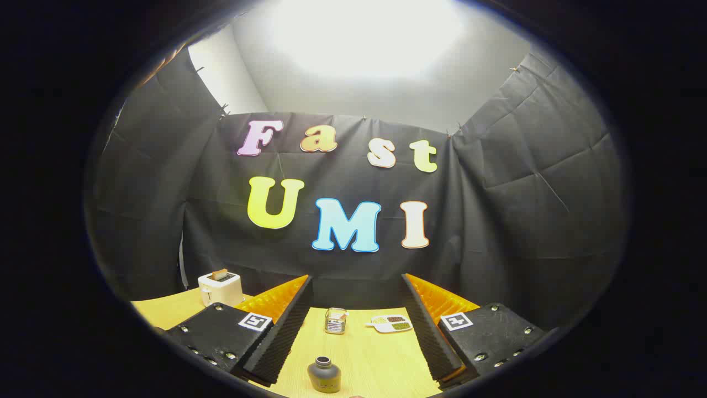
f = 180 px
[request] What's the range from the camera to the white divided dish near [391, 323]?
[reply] 0.564 m
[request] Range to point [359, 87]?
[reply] 2.027 m
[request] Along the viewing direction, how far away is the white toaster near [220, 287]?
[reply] 0.455 m
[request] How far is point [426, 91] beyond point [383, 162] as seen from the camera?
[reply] 0.854 m
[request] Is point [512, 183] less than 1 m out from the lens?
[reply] Yes
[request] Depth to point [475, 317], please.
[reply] 0.061 m
